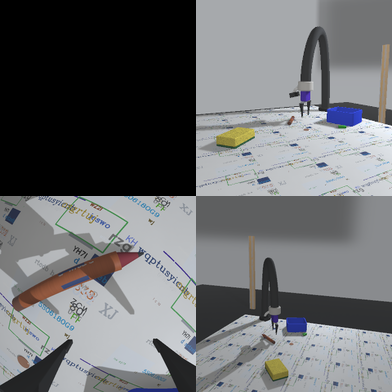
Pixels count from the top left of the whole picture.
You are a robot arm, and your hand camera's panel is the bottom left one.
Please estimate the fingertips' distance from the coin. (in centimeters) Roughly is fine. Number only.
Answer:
16
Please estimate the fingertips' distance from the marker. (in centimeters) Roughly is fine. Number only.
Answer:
6
